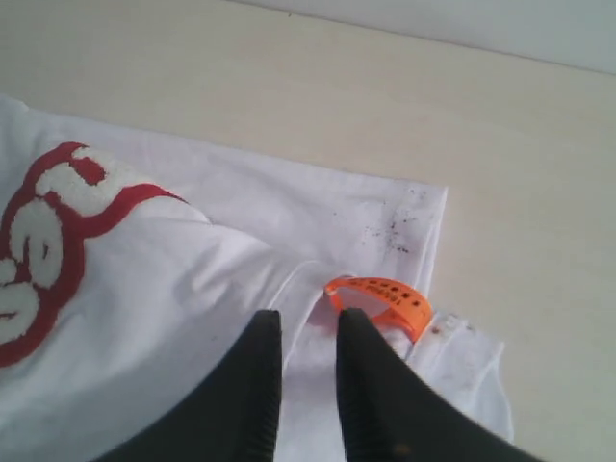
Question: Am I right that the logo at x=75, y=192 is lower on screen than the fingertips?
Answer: no

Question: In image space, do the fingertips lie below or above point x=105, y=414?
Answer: above

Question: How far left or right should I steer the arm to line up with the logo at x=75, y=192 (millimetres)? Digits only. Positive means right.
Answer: -141

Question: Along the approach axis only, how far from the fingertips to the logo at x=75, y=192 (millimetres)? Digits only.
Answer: 181

